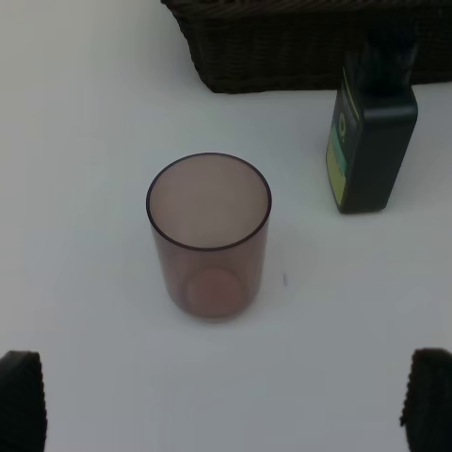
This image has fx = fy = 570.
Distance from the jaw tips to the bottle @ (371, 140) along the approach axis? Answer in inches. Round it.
About 10 in
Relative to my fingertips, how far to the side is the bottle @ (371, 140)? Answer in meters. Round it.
Right by 0.10 m
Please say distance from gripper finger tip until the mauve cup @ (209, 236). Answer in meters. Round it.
About 0.26 m
